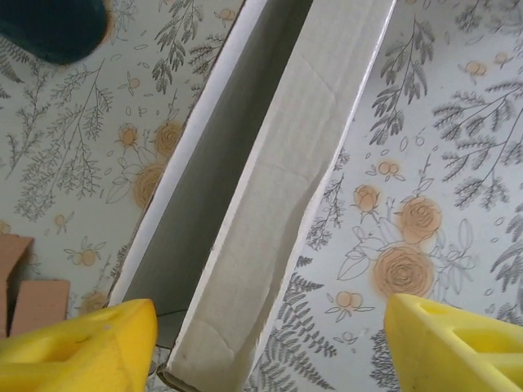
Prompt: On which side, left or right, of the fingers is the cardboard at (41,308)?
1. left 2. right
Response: 1. left

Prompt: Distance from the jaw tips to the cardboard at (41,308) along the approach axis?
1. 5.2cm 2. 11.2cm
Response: 2. 11.2cm

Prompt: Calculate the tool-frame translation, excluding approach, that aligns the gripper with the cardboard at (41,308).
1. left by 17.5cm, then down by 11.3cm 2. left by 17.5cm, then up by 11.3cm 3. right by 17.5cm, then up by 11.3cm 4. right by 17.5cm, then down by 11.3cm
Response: 1. left by 17.5cm, then down by 11.3cm

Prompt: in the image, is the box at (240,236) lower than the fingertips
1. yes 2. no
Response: 2. no

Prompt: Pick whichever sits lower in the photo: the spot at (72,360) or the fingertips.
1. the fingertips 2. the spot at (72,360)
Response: 2. the spot at (72,360)

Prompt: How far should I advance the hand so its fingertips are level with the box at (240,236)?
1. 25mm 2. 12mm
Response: 2. 12mm

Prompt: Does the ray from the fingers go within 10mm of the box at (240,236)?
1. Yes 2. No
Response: 2. No

